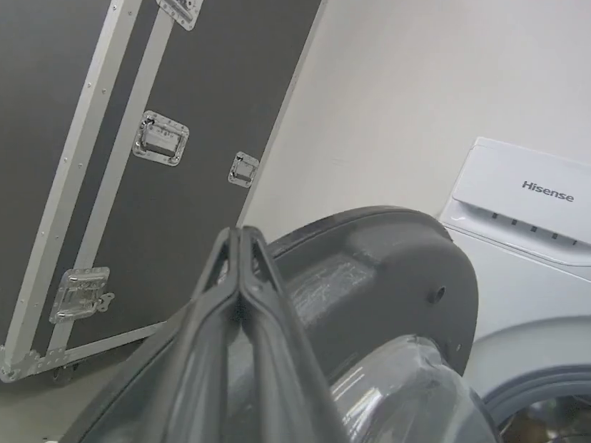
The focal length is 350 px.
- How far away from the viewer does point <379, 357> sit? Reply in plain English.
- That's 23.4cm.
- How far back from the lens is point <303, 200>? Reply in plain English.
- Its depth is about 124.4cm.
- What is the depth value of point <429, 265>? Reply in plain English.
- That's 25.2cm.
